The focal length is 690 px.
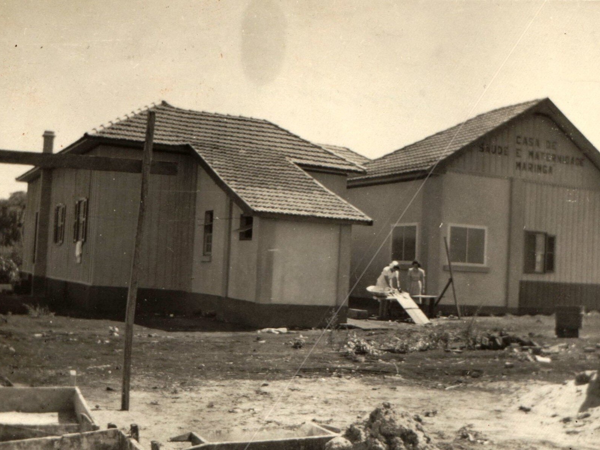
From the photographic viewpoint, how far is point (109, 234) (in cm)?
1758

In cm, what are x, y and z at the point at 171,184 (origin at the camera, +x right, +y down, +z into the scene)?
(-338, -105, 1825)

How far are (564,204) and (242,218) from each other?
933 cm

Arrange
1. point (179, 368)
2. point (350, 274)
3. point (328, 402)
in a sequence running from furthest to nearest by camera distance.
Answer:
point (350, 274) → point (179, 368) → point (328, 402)

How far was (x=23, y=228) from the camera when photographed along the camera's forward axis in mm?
27432

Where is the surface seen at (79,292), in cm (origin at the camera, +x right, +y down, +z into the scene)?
(-584, 179, 1843)

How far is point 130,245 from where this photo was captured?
17827 millimetres

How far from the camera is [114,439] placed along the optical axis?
528 centimetres

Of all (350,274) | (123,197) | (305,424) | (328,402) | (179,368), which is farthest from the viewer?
(350,274)

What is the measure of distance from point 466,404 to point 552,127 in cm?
1340

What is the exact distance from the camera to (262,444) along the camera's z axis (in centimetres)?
520

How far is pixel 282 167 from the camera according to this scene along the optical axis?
56.6 ft

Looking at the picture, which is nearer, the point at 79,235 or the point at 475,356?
the point at 475,356

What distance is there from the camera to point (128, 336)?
7436mm

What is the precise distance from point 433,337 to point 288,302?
3793mm

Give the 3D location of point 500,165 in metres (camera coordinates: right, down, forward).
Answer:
(5.44, -1.62, 18.79)

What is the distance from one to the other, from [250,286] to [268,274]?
616 mm

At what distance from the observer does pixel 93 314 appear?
16.8 meters

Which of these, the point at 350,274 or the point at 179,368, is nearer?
the point at 179,368

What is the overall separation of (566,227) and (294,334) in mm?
9249

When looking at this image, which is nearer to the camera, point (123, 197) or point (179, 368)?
point (179, 368)

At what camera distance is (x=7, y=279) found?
929 inches

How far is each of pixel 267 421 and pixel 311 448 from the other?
5.35ft
